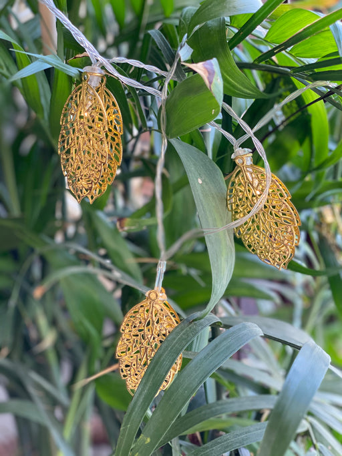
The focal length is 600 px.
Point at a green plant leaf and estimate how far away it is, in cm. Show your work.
Position in the image: (210, 214)
Edges: (194, 147), (224, 292)
Size in pixels = √((224 − 194)² + (292 − 147)²) = 148 px
Physical size ≈ 6.8 cm
Depth = focal length × physical size / size in pixels = 600 × 6.8 / 148 = 27.6 cm
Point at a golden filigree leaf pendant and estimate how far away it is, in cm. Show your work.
Position in the image: (90, 136)
Edges: (90, 201), (93, 67)
Size in pixels = √((93 − 90)² + (201 − 67)²) = 134 px
Physical size ≈ 6.5 cm
Depth = focal length × physical size / size in pixels = 600 × 6.5 / 134 = 29.1 cm
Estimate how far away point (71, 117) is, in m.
0.297
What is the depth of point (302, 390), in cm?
24.3
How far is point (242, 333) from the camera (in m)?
0.280
